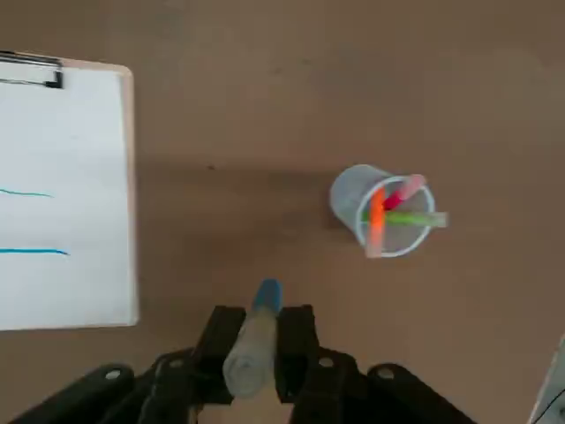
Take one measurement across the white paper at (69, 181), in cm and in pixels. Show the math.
Physical size ~ 31.0 cm
Endpoints: (69, 59), (69, 328)
Size in pixels = 328 - 59 = 269 px
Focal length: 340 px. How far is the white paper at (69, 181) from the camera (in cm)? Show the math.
Distance from the camera = focal length * physical size / size in pixels = 340 * 31.0 / 269 = 39.2 cm
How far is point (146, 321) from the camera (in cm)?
44.0
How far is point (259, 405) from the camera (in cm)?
52.1
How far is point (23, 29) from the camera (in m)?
0.322
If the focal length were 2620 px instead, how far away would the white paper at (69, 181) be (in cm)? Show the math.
Distance from the camera = focal length * physical size / size in pixels = 2620 * 31.0 / 269 = 301.9 cm
